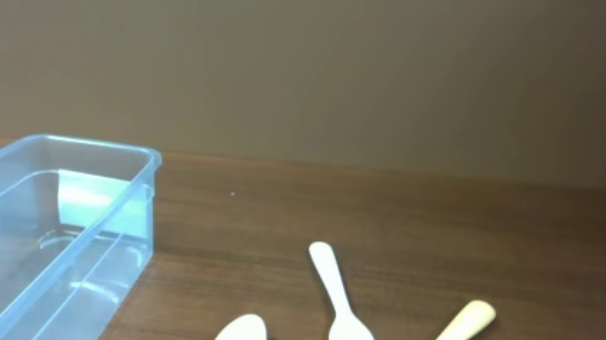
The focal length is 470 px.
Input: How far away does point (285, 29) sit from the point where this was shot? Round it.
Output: It's about 56 centimetres away.
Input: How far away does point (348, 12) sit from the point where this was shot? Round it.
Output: It's about 55 centimetres away.
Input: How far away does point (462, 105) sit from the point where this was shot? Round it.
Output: It's about 60 centimetres away.
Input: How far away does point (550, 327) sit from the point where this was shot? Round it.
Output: It's about 39 centimetres away.
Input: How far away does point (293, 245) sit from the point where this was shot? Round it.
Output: It's about 46 centimetres away.
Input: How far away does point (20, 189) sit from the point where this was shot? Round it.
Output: It's about 38 centimetres away.
